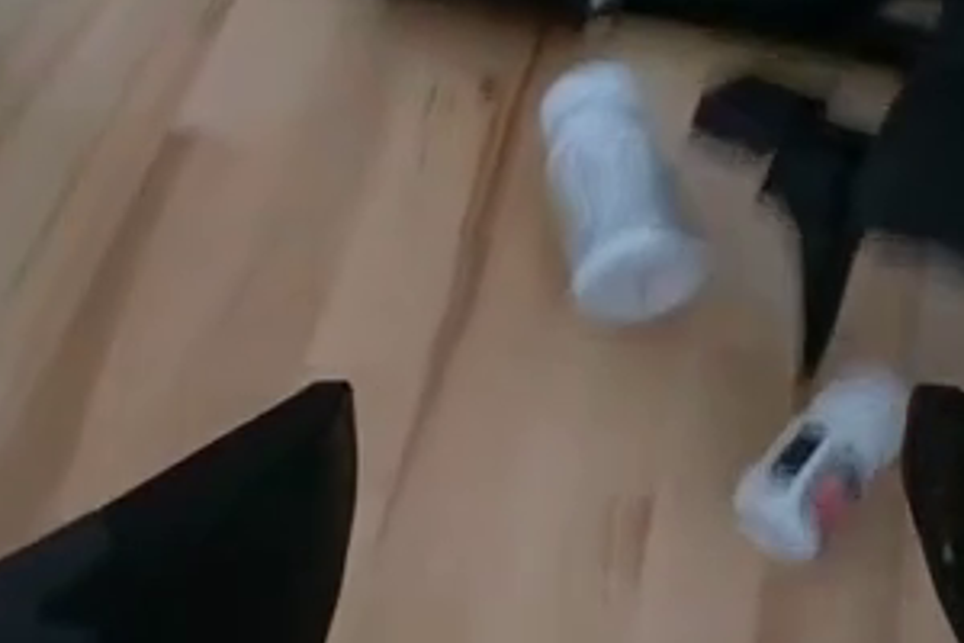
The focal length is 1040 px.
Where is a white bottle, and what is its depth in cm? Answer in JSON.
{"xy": [634, 252], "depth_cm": 37.3}
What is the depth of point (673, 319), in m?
0.417
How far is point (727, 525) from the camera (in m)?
0.376
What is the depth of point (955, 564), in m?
0.096
